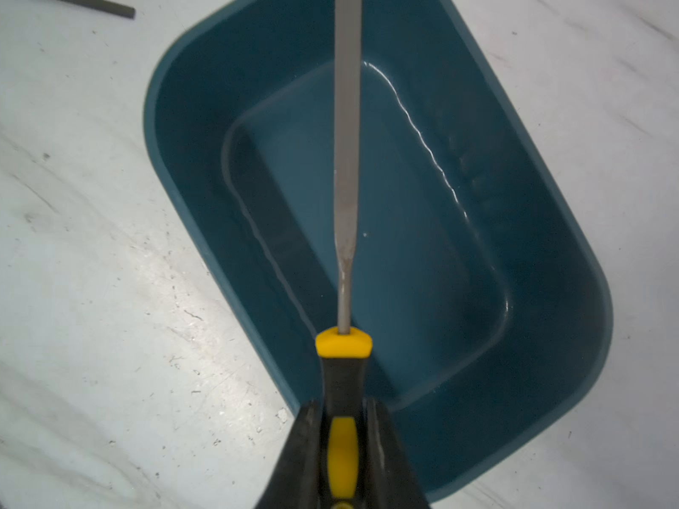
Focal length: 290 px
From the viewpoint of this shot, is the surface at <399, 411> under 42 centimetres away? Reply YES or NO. YES.
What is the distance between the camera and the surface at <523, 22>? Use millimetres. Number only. 212
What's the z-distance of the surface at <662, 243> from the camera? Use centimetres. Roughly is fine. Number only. 21
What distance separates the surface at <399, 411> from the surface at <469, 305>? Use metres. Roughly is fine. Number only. 0.08
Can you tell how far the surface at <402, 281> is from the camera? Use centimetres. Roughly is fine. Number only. 20
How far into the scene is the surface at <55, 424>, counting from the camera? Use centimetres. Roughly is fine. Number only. 19
